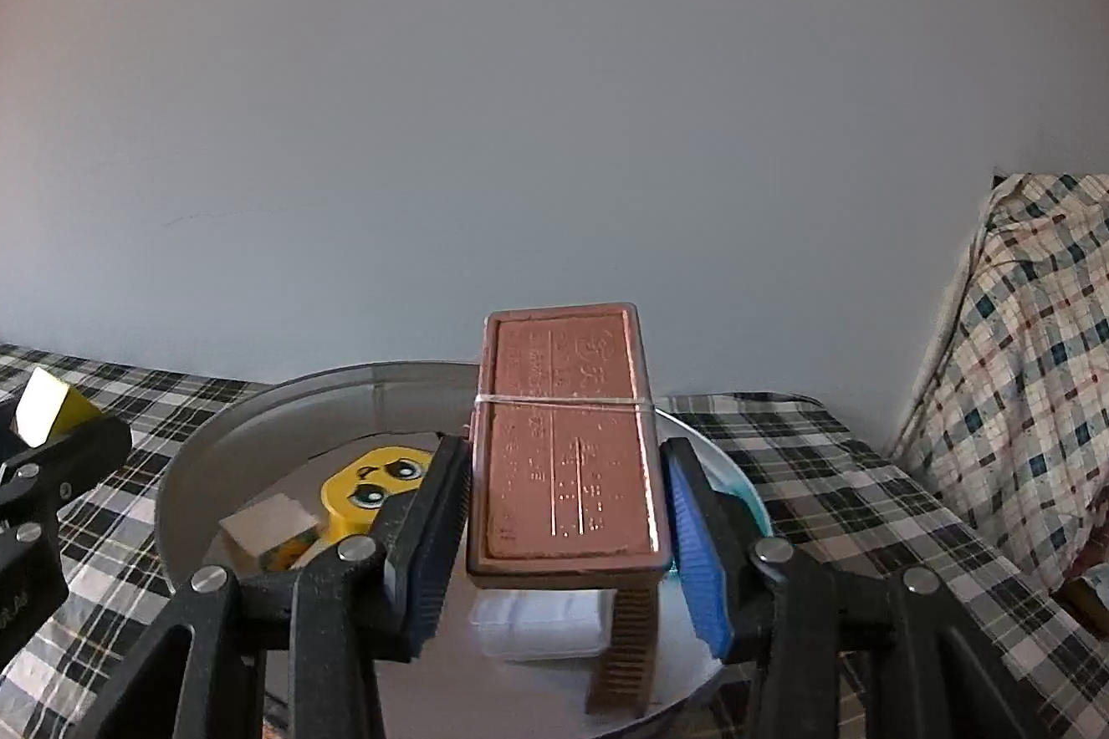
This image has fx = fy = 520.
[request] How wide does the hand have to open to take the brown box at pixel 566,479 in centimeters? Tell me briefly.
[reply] Just about 4.1 centimeters.
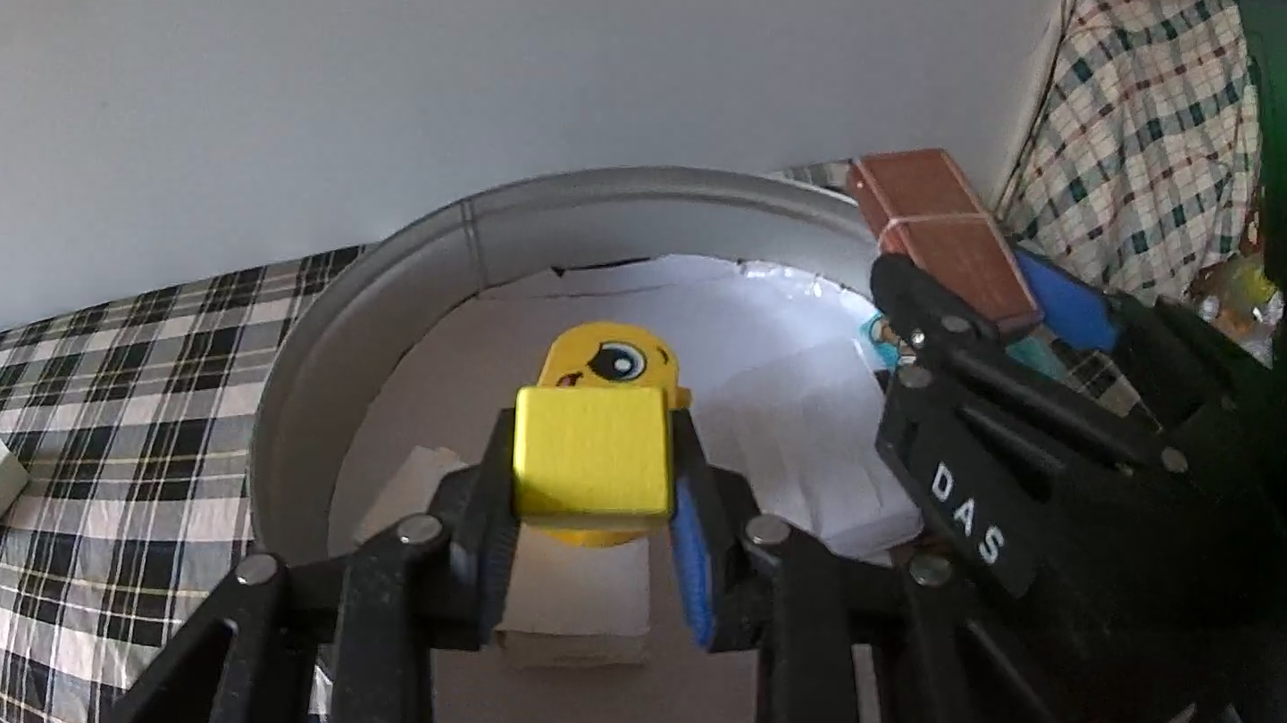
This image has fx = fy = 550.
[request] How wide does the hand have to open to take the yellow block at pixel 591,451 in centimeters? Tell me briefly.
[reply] Just about 2.8 centimeters.
